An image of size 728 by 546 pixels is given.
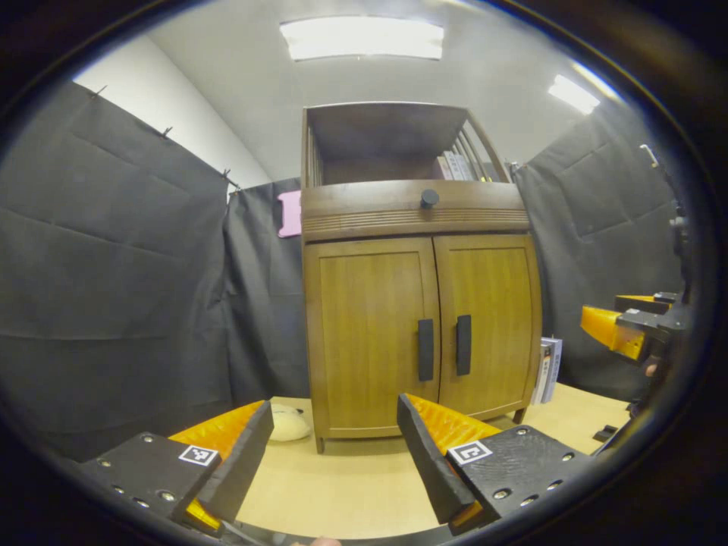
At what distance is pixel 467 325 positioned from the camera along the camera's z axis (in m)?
0.435

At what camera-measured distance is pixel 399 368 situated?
1.458ft

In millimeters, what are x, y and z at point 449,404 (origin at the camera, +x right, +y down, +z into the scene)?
(190, 305, 416)

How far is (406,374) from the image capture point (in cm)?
44.3

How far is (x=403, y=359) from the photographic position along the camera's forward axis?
44.7cm

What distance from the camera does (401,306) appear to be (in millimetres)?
462

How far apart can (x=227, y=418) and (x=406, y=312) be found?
397 millimetres

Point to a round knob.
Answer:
[429,199]

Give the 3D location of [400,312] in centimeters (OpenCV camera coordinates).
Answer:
(7.2, 8.7, 46.1)

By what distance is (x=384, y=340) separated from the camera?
1.479 ft

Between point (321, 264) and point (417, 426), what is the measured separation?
394 mm

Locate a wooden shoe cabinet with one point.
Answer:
(418, 334)

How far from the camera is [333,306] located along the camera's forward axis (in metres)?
0.453

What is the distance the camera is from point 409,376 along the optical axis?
0.443m
